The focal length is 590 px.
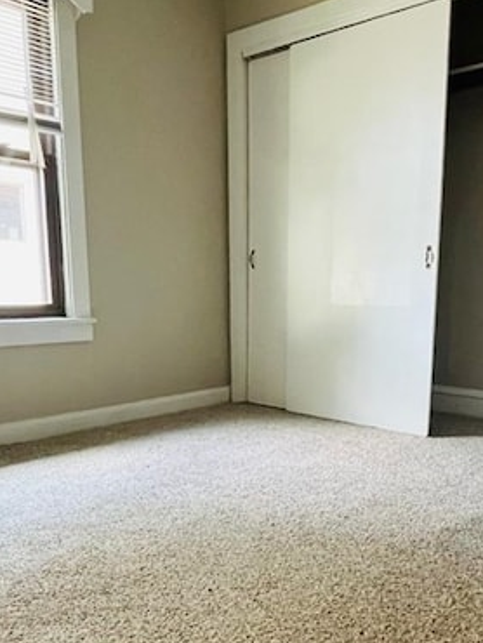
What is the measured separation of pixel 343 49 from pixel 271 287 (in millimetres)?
1303

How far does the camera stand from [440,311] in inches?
150

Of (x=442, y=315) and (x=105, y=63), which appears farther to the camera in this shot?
(x=442, y=315)

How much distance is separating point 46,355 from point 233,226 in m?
1.38

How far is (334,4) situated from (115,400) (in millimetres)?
2338

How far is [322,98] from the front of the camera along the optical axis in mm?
3284

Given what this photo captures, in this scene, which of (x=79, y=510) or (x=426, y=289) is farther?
(x=426, y=289)

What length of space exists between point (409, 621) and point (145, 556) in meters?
0.75

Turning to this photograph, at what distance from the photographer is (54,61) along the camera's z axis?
3027mm

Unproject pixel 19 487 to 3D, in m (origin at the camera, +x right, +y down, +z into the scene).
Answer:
(-0.80, 0.63, 2.22)

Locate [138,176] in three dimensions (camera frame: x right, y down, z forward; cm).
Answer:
(-51, -73, 334)

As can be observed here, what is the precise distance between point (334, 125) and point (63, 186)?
141 cm

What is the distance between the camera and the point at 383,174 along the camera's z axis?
10.0ft

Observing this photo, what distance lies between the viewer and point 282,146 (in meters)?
3.50

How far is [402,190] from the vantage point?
117 inches

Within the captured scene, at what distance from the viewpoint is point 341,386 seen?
3260 millimetres

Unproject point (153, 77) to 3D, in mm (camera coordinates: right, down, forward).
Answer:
(-425, -1250, 3405)

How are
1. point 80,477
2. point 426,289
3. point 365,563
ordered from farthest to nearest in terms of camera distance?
point 426,289 > point 80,477 > point 365,563

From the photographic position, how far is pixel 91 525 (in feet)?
6.03

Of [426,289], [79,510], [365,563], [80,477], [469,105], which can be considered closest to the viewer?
[365,563]

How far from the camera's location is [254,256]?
3670 millimetres

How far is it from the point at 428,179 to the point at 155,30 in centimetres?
166

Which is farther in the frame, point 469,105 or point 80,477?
point 469,105
